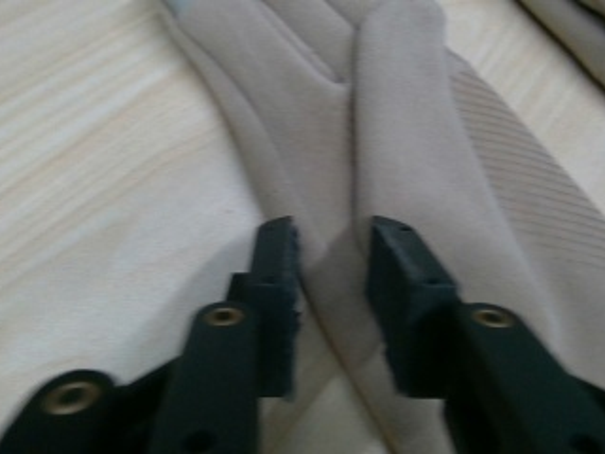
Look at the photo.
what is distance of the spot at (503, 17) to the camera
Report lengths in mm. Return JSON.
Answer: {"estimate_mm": 159}
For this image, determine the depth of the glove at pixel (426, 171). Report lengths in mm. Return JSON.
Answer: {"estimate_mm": 113}
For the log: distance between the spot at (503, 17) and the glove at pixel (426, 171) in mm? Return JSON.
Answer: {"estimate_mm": 92}
